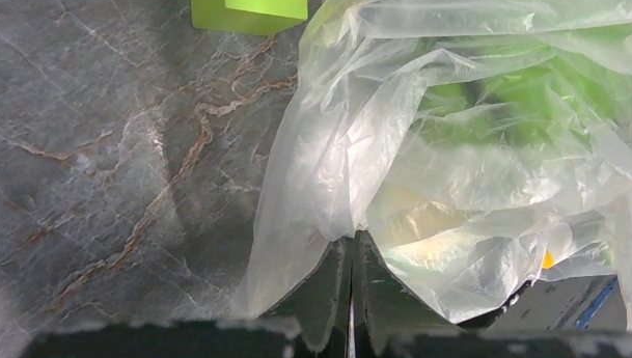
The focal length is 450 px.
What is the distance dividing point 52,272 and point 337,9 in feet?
0.360

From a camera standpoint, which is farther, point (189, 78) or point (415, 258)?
point (415, 258)

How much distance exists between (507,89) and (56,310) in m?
0.161

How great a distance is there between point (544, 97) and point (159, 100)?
13.4cm

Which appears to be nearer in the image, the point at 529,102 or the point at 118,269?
the point at 118,269

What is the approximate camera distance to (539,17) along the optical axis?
154 mm

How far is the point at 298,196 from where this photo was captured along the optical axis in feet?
0.466

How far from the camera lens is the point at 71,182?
119 mm

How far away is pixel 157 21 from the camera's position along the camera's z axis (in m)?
0.128

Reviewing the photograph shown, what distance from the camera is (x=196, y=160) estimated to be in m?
0.136

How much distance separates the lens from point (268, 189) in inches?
5.72

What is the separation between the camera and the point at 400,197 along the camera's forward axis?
0.161 meters

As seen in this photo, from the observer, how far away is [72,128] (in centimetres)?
11.8

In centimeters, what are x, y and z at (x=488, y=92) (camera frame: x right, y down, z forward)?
(6.6, -3.3, 16.6)

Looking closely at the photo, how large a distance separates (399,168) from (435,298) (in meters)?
0.052

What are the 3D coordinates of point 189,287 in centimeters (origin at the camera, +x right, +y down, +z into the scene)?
(-3.7, 3.2, 13.7)

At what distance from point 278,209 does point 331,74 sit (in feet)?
0.153

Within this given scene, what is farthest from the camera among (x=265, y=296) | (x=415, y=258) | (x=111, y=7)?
(x=415, y=258)

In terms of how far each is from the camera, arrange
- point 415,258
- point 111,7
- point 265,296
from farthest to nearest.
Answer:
1. point 415,258
2. point 265,296
3. point 111,7

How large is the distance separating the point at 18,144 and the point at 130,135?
0.025m

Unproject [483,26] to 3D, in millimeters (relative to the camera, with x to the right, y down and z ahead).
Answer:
(59, -54, 154)

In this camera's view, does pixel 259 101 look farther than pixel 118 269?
Yes

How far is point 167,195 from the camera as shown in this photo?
0.132m
